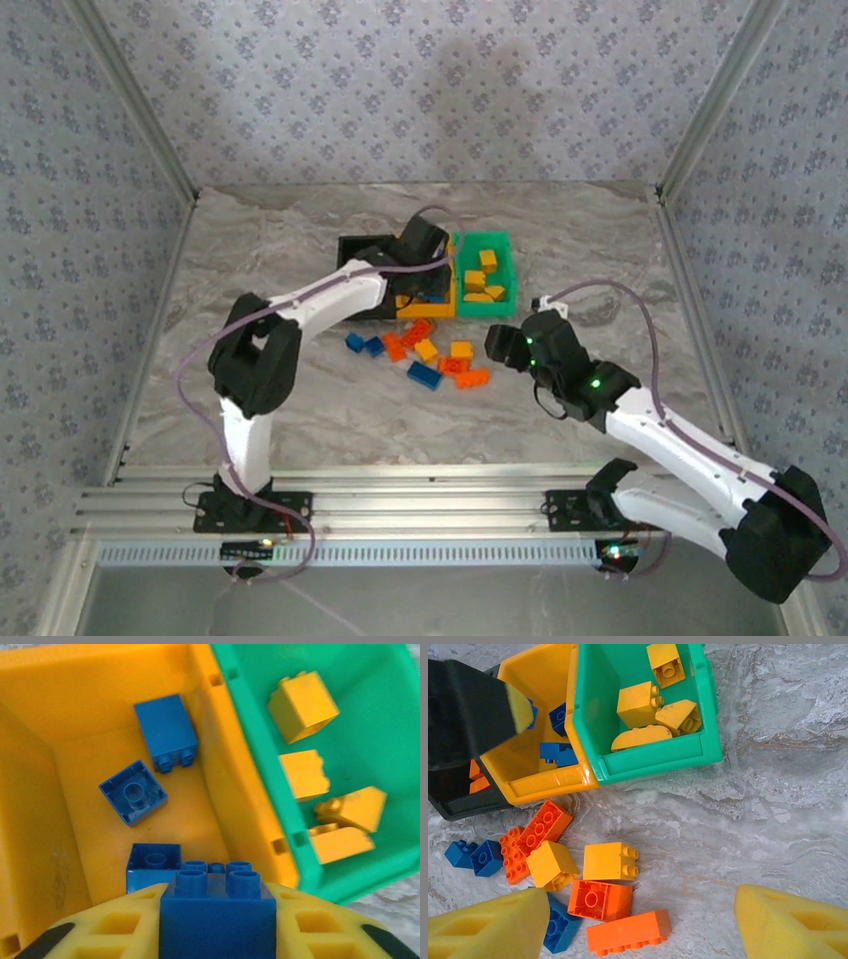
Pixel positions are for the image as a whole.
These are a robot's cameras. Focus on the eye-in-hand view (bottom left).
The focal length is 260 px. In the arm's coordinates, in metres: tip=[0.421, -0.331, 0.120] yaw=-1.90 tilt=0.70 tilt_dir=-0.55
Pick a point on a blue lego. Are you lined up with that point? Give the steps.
Blue lego: pixel (217, 919)
Going straight down, the gripper lands at: (217, 898)
Gap right in the image ≈ -0.004 m
Gap up in the image ≈ -0.003 m
Image right, in the arm's axes = (cos(yaw), sin(yaw)) = (cos(-1.90), sin(-1.90)) = (-0.323, -0.946)
Image up, in the arm's axes = (-sin(yaw), cos(yaw)) = (0.946, -0.323)
Move = gap right × image right + gap up × image up = -0.004 × (-0.323, -0.946) + (-0.003) × (0.946, -0.323) = (-0.002, 0.005) m
New position = tip + move = (0.421, -0.331) + (-0.002, 0.005) = (0.419, -0.326) m
Distance to move = √((-0.002)² + 0.005²) = 0.005 m
Lined up (within 0.02 m)? 0.005 < 0.02, so yes
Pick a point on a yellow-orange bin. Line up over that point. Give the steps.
Yellow-orange bin: pixel (79, 684)
Going straight down, the gripper lands at: (217, 898)
Gap right in the image ≈ -0.067 m
Gap up in the image ≈ 0.104 m
Image right, in the arm's axes = (cos(yaw), sin(yaw)) = (cos(-1.90), sin(-1.90)) = (-0.323, -0.946)
Image up, in the arm's axes = (-sin(yaw), cos(yaw)) = (0.946, -0.323)
Move = gap right × image right + gap up × image up = -0.067 × (-0.323, -0.946) + 0.104 × (0.946, -0.323) = (0.120, 0.030) m
New position = tip + move = (0.421, -0.331) + (0.120, 0.030) = (0.541, -0.301) m
Distance to move = √(0.120² + 0.030²) = 0.124 m
Lined up before moving (within 0.02 m)? 0.124 ≥ 0.02, so no
